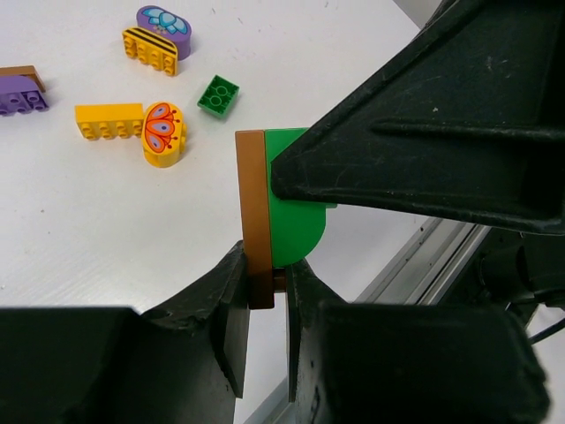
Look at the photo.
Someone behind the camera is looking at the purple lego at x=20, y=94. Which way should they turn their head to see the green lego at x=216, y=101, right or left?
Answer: right
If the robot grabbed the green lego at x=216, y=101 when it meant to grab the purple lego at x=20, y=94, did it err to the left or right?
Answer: right
